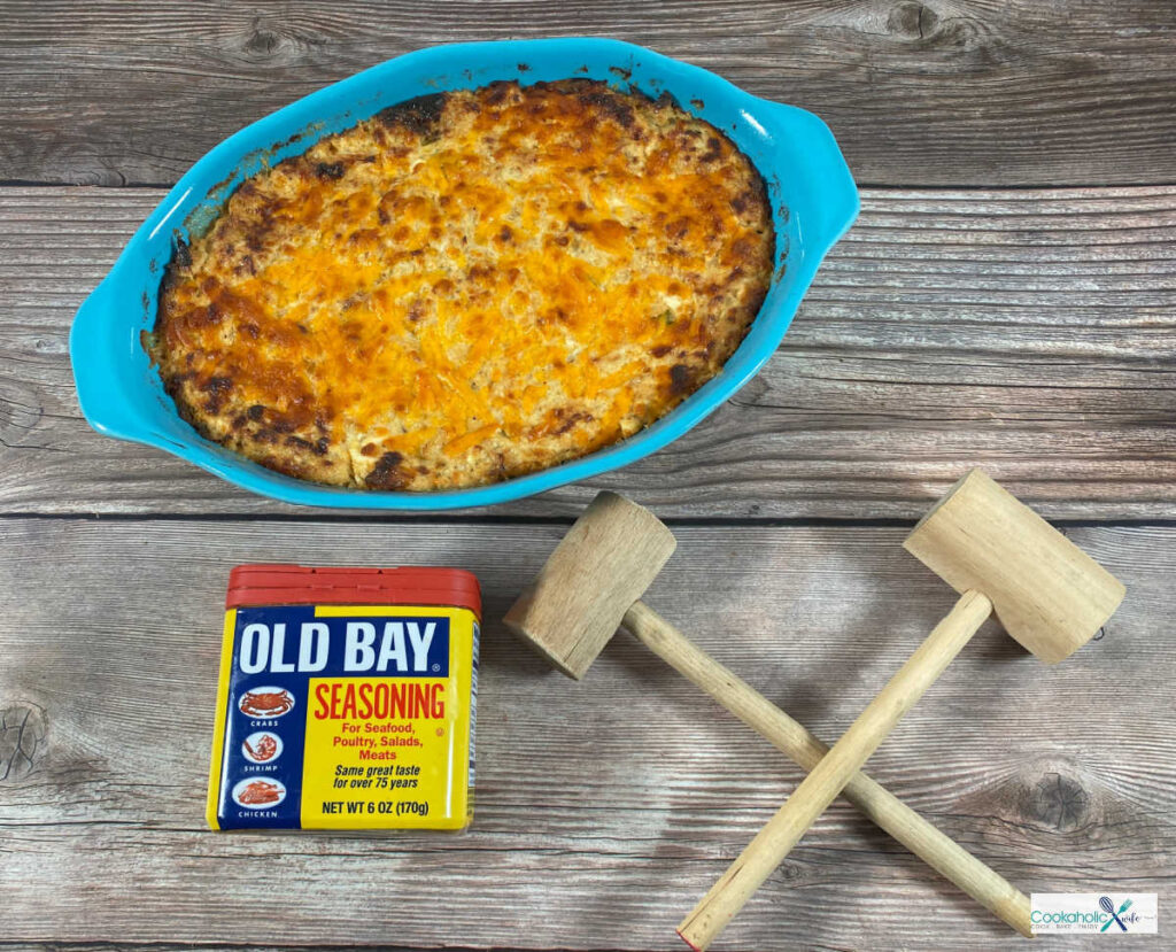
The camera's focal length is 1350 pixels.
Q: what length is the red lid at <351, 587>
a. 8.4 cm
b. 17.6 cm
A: a
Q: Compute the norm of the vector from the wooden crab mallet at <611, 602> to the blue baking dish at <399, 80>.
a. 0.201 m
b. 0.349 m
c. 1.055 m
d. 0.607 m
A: a
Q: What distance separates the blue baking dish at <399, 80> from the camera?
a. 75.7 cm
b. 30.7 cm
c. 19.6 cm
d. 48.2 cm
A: d
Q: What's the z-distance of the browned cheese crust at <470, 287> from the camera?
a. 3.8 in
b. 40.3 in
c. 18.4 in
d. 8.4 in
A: c
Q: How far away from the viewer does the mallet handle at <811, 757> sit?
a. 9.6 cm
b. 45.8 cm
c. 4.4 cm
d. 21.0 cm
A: b
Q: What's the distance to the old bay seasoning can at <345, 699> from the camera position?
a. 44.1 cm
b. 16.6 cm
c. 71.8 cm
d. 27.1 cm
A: a
